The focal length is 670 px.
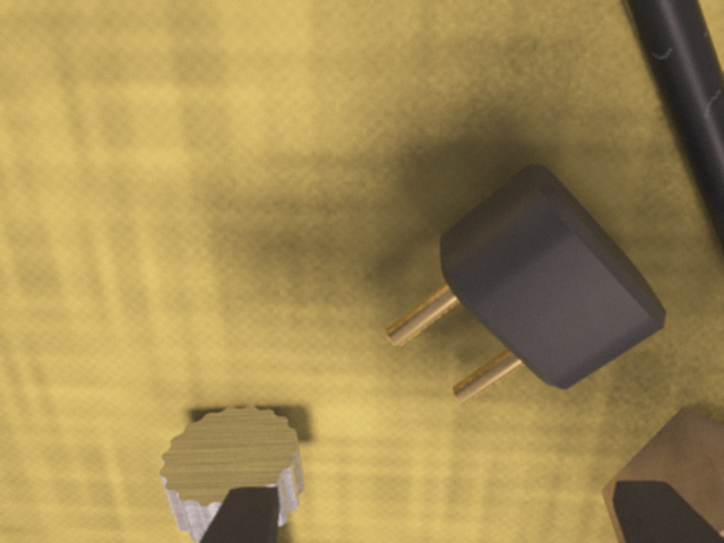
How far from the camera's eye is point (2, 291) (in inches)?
5.58

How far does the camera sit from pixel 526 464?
0.158 metres

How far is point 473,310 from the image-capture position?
0.113 m

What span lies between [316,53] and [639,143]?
59 mm

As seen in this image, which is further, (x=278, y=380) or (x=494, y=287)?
(x=278, y=380)

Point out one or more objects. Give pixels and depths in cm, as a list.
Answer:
- cube (682, 465): 14.0 cm
- pen (688, 89): 10.6 cm
- bolt (230, 463): 13.8 cm
- charger (537, 286): 10.9 cm

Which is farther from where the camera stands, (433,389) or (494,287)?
(433,389)

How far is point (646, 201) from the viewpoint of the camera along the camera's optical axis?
125 millimetres

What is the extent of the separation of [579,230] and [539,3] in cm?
3.7

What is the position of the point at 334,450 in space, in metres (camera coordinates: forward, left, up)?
(0.159, 0.007, -0.042)

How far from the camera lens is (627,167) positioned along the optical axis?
0.122 meters

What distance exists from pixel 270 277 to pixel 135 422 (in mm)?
53

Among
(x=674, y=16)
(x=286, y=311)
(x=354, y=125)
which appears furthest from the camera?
(x=286, y=311)

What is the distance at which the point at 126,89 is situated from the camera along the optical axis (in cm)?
11.9

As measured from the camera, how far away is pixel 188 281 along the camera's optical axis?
13.8 centimetres

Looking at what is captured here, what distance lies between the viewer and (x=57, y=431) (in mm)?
160

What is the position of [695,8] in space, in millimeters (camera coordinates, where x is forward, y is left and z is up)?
(101, -50, 39)

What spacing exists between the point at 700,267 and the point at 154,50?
4.28 inches
